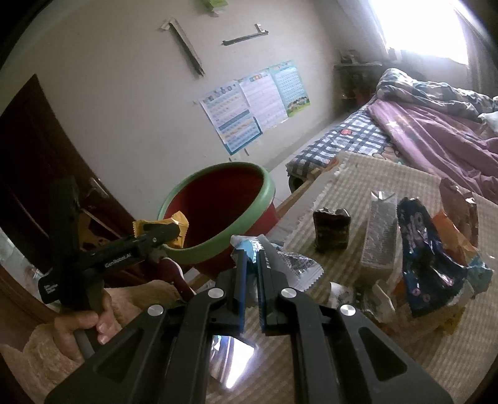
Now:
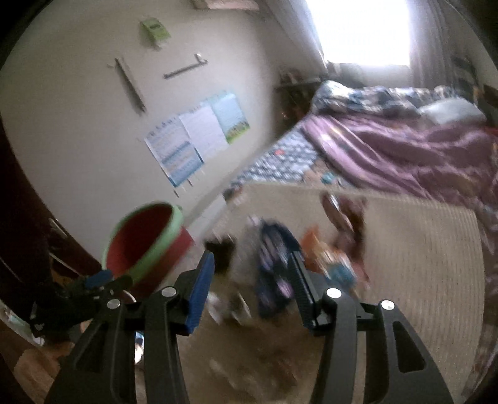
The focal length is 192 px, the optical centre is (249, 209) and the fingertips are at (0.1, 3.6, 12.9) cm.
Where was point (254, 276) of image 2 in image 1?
[396, 262]
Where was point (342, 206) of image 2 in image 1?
[460, 196]
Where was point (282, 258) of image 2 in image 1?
[428, 245]
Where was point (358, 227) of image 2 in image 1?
[473, 221]
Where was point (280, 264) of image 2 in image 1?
[429, 252]
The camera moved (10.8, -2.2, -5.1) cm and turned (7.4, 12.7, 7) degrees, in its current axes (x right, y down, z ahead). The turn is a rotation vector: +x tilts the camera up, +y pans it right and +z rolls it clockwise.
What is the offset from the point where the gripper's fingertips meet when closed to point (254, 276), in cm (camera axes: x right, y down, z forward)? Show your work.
In image 1: (396, 262)
Lens distortion: too large to triangulate
Estimated depth ≈ 21.9 cm
Right of the camera ≈ 0.6 cm
Down from the camera ≈ 7.9 cm
Offset = (right, down, depth) − fingertips = (0.6, 7.9, 21.9) − (0.1, 3.6, 12.9) = (0.5, 4.3, 9.0) cm
Between the fingers? no
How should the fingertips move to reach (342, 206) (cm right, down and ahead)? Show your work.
In image 1: (460, 196)
Lens distortion: too large to triangulate
Estimated depth ≈ 23.4 cm
Right of the camera ≈ 12.3 cm
Down from the camera ≈ -0.4 cm
Offset = (right, down, depth) − fingertips = (12.3, -0.4, 23.4) − (0.1, 3.6, 12.9) = (12.2, -4.0, 10.5) cm
Between the fingers? no
